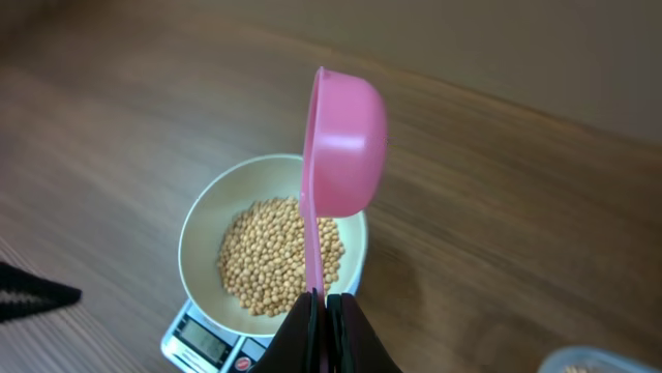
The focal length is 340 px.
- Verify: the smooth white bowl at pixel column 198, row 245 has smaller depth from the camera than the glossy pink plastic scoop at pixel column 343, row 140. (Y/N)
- N
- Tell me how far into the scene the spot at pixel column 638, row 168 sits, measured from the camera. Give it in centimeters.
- 39.6 cm
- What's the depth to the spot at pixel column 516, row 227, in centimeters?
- 37.8 cm
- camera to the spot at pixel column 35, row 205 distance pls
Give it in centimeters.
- 47.0 cm
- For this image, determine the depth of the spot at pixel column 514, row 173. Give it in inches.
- 16.2 in
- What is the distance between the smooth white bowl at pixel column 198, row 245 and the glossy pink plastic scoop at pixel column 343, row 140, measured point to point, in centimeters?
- 24.7 cm
